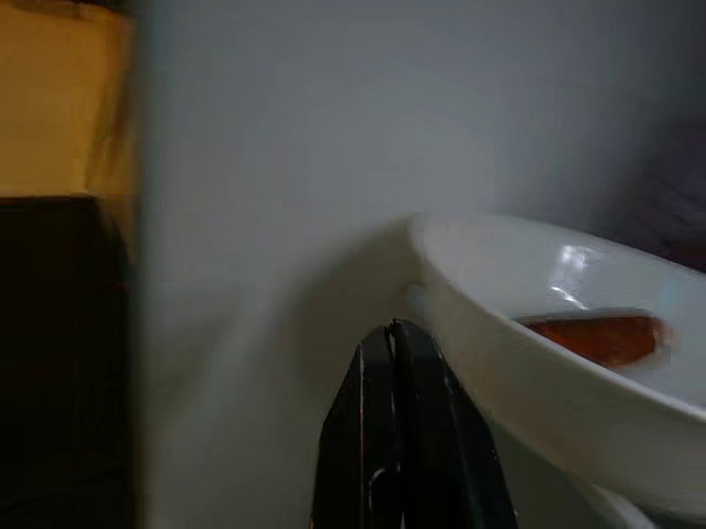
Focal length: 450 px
The surface at (344, 447) or the surface at (675, 405): which one is nearer the camera? Format: JSON
=> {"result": "surface at (344, 447)"}
Let me know the depth of the surface at (459, 410). Report lengths in meters. Format: JSON
=> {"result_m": 0.076}
Tell me the distance from the viewpoint to the surface at (475, 452). Report lengths in meters. Format: JSON
=> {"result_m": 0.069}
How far away does the surface at (571, 366) sit from the point where this was shot (meters)? Format: JSON
=> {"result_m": 0.102}
How far from the camera would you say the surface at (378, 388) is (meters)? Format: JSON
=> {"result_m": 0.078}
